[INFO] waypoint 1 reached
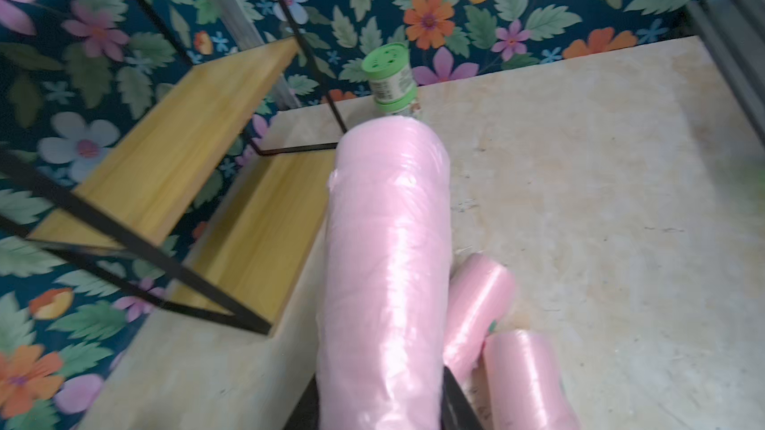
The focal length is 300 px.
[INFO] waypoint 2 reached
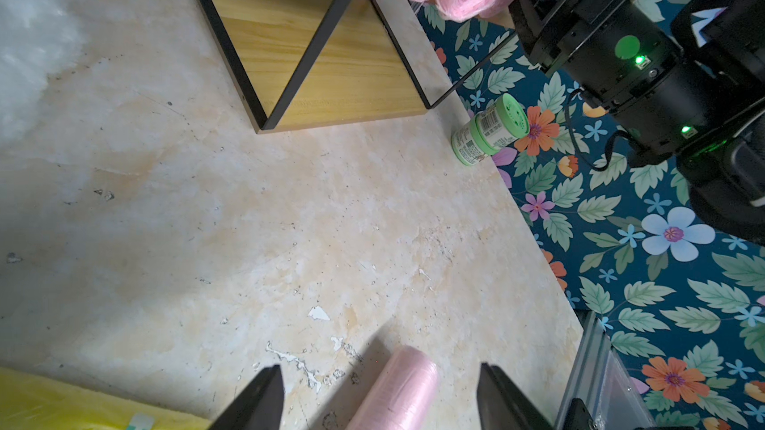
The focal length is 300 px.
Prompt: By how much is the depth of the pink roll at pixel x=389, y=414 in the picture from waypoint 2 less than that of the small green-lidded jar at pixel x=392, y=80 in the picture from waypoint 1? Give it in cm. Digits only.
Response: 18.8

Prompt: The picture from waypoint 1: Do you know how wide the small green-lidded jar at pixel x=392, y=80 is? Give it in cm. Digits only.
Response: 6.1

